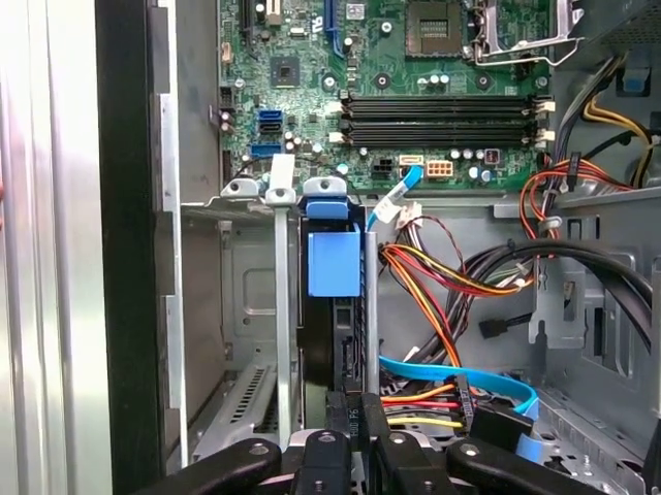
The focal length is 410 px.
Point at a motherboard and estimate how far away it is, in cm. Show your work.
Location: (366, 88)
Opposite edges: (219, 96), (544, 96)
Apparent span = 544 - 219 = 325 px
Actual span ~ 23.8 cm
Distance = focal length * actual span / apparent span = 410 * 23.8 / 325 = 30.0 cm
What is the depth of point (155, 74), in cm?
15.2
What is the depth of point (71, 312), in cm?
32.8
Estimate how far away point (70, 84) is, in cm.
31.9
